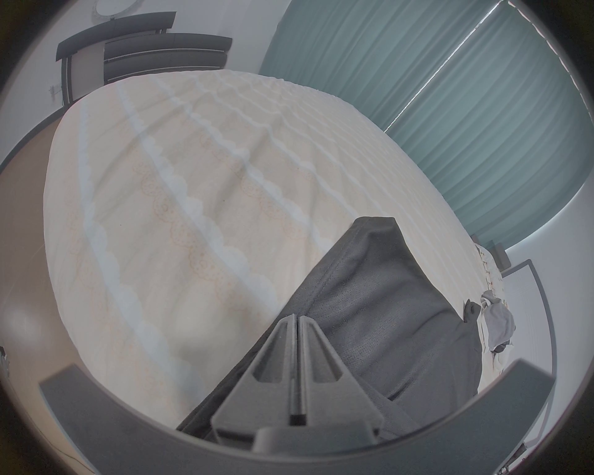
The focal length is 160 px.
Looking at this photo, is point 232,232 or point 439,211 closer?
point 232,232

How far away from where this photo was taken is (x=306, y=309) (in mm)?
106

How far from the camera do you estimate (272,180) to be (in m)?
0.168

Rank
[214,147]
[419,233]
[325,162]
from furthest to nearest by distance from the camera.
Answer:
[419,233]
[325,162]
[214,147]

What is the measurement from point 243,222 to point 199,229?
36mm

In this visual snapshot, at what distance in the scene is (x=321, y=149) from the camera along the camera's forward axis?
0.260 meters

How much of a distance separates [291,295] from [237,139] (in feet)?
0.626

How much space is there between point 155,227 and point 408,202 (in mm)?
461

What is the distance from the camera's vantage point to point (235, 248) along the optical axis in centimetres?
11.8

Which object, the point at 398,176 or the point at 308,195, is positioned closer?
the point at 308,195

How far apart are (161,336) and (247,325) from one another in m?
0.056

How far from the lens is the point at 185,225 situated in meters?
0.106

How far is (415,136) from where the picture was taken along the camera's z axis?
1.035 meters

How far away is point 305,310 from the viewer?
105mm

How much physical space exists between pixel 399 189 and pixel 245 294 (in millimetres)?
415

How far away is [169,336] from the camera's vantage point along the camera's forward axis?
71 mm

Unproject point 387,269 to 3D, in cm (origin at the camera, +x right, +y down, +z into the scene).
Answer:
(10.0, 3.5, 15.9)

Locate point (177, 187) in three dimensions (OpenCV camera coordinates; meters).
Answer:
(-0.102, -0.043, 0.115)

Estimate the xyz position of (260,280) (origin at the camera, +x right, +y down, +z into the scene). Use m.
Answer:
(-0.026, 0.032, 0.116)

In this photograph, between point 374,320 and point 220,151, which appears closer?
point 374,320

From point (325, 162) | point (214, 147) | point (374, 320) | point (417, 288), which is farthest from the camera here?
point (325, 162)

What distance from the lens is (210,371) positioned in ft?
0.236

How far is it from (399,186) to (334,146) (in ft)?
0.695
